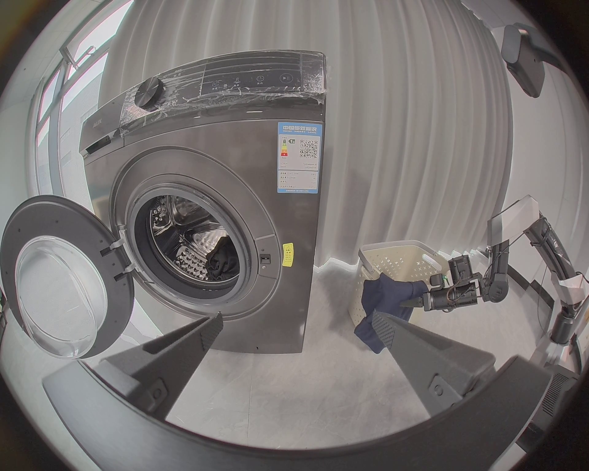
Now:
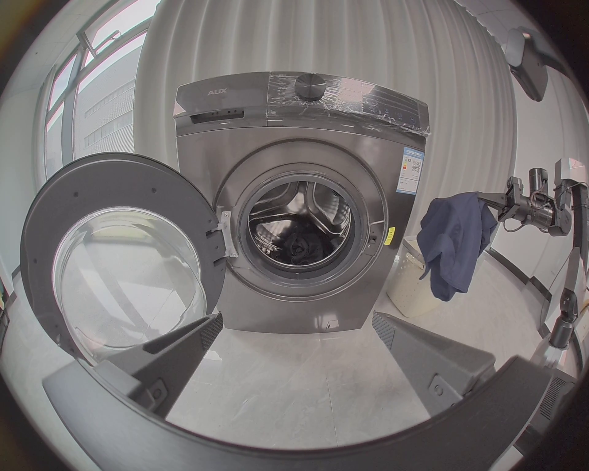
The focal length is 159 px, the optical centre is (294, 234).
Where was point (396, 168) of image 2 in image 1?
[268, 158]
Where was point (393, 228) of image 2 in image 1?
[290, 244]
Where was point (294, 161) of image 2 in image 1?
[152, 175]
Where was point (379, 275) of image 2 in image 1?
[294, 301]
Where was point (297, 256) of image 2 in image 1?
[216, 270]
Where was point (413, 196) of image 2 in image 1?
[315, 195]
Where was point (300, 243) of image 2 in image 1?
[216, 257]
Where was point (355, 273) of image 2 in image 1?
[259, 297]
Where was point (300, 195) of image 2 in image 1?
hidden
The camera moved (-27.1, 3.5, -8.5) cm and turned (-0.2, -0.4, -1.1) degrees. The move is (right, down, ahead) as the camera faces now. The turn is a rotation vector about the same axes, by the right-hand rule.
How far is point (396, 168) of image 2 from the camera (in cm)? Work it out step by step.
Match in image 1: (268, 158)
Lens distortion: too large to triangulate
Depth ≈ 31.5 cm
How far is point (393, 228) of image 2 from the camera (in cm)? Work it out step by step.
Match in image 1: (290, 244)
Lens distortion: too large to triangulate
Depth ≈ 38.5 cm
